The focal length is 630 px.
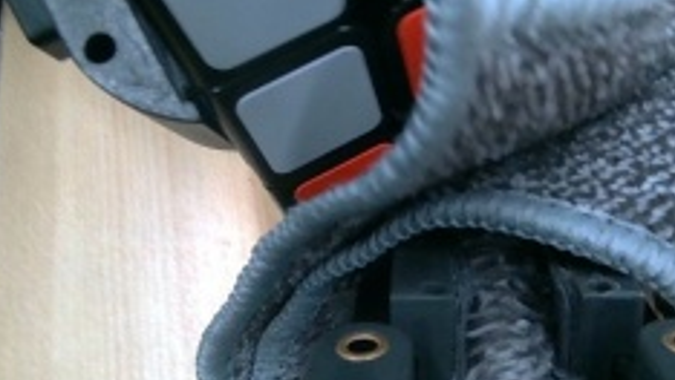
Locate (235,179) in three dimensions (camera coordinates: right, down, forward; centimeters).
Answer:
(-3.2, -0.3, 21.1)

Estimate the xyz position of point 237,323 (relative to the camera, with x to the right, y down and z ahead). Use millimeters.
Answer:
(-14, 19, 92)

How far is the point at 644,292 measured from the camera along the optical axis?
7.2 cm

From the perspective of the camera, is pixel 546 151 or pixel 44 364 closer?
pixel 546 151

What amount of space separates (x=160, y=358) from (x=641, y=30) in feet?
0.494

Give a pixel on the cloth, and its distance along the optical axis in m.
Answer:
(636,156), 0.077 m

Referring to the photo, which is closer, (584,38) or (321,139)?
(584,38)

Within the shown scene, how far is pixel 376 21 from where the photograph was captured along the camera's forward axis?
103 mm

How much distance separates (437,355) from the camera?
7.4 cm

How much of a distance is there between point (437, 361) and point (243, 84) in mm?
53

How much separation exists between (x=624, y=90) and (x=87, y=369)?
15.8 centimetres

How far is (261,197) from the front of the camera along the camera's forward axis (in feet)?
0.674

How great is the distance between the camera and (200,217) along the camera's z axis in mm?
204

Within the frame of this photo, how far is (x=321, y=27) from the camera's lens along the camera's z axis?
10.0cm

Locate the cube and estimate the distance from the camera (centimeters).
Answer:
(261, 12), 9.5 centimeters

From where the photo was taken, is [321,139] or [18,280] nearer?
[321,139]

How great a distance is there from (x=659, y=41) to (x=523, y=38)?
0.027 meters

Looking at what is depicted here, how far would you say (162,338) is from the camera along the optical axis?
183 millimetres

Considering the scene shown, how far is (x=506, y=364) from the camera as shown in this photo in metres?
0.073
